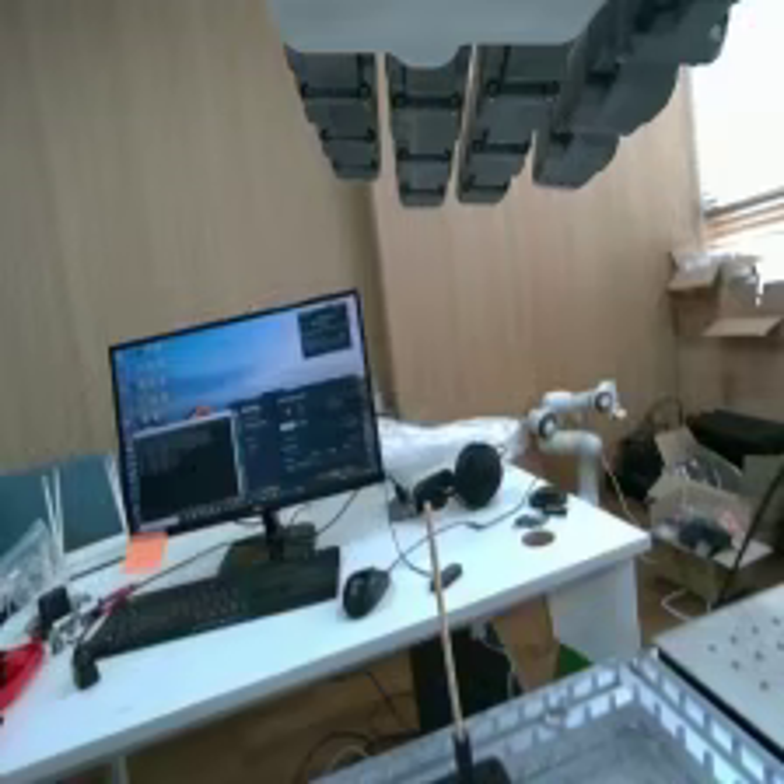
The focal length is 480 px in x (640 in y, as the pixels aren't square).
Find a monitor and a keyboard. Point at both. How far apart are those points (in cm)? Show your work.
Monitor: pixel (271, 411), depth: about 103.8 cm
Keyboard: pixel (267, 589), depth: about 87.0 cm
Difference in the image plane: about 24.2 cm
Depth difference = 103.8 - 87.0 = 16.8 cm
Straight-line distance = sqrt(difference in the image plane^2 + depth difference^2) = sqrt(24.2^2 + 16.8^2) = 29.5 cm
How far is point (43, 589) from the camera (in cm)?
101.3
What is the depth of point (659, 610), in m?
1.97
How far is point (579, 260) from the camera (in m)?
2.96
